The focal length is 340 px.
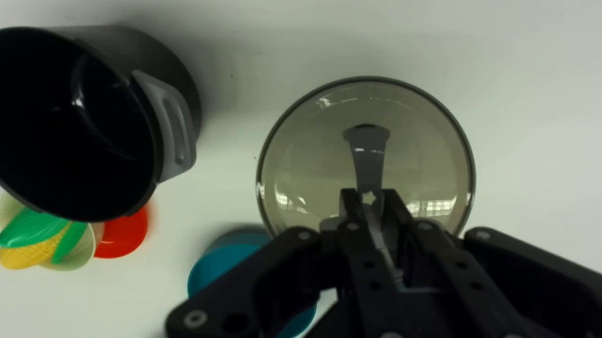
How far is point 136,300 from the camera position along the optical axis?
353mm

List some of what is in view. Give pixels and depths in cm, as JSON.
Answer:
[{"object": "lid", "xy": [366, 155], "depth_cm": 16.6}]

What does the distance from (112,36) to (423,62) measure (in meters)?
0.197

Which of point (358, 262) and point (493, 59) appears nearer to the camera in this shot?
point (358, 262)

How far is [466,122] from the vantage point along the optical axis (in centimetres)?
25.3

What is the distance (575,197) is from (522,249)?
0.212 metres

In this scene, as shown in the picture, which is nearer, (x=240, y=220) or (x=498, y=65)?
(x=498, y=65)

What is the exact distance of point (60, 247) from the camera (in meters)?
0.272

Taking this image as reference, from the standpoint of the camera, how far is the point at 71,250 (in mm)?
287

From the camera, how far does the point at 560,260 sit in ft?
0.351

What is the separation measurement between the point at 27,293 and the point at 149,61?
1.055 feet

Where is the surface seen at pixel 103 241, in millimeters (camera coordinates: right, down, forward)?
(-178, 64, 309)

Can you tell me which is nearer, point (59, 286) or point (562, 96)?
point (562, 96)

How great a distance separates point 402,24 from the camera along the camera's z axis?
0.753ft

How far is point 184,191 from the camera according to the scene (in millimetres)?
296

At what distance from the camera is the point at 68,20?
24.6cm

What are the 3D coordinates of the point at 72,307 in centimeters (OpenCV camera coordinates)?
(-24.5, 14.6, 36.6)

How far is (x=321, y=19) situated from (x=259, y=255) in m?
0.180
